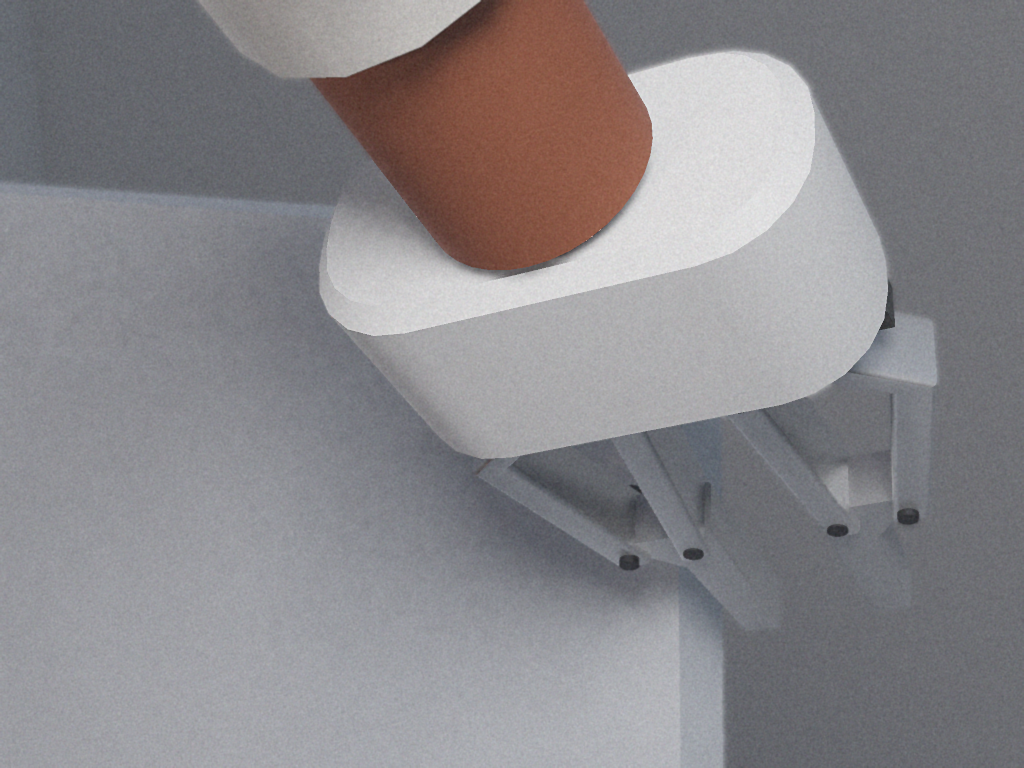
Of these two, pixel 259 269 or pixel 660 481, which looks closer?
pixel 660 481

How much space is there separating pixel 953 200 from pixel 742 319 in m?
2.18

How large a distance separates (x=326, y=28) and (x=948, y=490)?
2328 mm

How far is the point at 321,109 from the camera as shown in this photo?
310.3 cm

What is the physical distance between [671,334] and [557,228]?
3.0 cm

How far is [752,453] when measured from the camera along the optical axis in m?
2.67

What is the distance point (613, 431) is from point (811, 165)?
0.07m

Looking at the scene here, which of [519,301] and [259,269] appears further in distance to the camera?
[259,269]

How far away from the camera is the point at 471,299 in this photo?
302 mm

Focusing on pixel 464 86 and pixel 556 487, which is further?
pixel 556 487

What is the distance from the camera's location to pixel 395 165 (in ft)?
0.92

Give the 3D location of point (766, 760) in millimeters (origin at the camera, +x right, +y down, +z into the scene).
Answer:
(389, 576, 2763)

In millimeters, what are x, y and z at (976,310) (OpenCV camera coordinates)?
(618, -98, 2403)

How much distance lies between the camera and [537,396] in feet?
1.05

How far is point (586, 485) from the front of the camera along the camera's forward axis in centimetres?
38.9

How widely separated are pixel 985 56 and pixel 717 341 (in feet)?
7.04

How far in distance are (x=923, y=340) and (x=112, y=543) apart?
32.0 cm

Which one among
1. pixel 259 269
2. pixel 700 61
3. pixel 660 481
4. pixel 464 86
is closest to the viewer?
pixel 464 86

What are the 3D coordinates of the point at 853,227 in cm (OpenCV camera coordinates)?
(5.8, -2.6, 30.5)

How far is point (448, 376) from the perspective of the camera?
317 millimetres

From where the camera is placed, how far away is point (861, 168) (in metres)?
2.47

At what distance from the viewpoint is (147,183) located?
3.43m

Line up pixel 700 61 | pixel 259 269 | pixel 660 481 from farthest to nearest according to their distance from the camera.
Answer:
pixel 259 269 → pixel 660 481 → pixel 700 61
